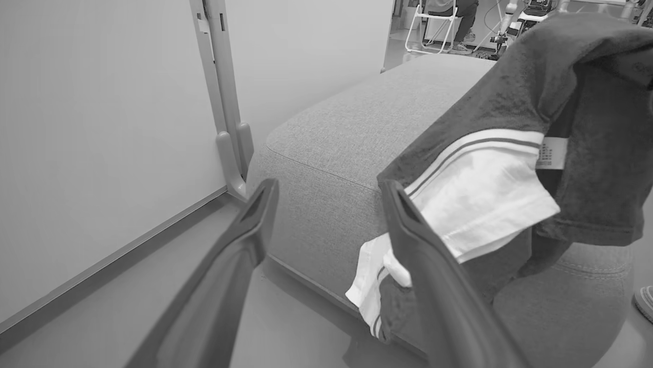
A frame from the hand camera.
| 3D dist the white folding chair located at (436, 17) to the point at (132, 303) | 303.5 centimetres |
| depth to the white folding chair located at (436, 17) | 245.8 centimetres |
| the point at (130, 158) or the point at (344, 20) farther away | the point at (344, 20) |
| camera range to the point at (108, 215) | 52.0 centimetres |
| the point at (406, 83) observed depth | 63.3 centimetres |
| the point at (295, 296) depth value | 57.3 centimetres |
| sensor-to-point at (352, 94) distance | 57.2 centimetres |
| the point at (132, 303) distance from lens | 53.0 centimetres |
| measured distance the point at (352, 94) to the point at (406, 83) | 15.7 centimetres |
